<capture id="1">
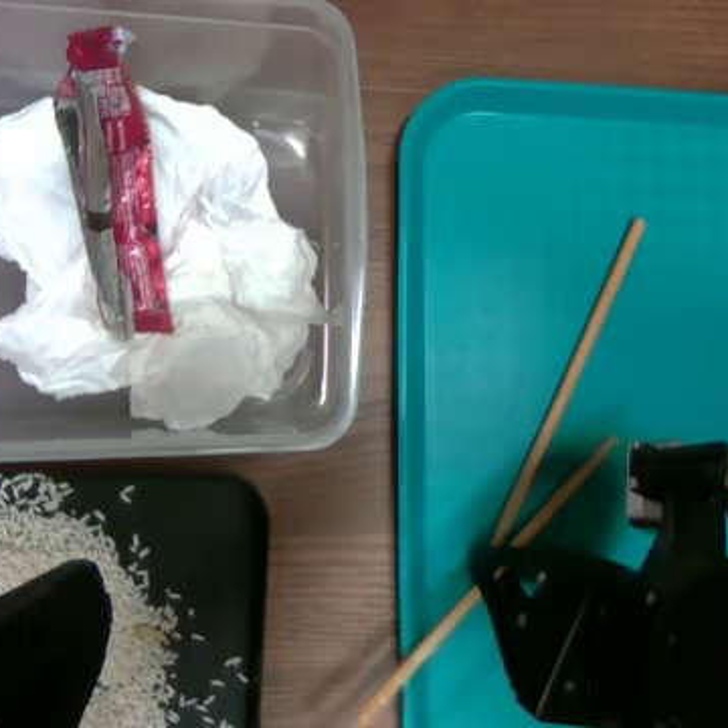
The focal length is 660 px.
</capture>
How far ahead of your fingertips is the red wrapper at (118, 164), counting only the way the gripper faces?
approx. 208 mm

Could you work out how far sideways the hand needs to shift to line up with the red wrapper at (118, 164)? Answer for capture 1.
left 126 mm

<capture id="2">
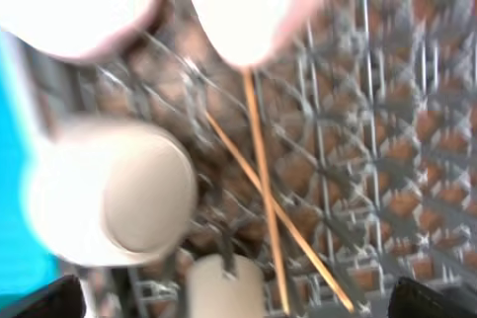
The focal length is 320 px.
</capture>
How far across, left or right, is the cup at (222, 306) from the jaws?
left 11 mm

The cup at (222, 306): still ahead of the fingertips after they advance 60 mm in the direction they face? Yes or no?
yes

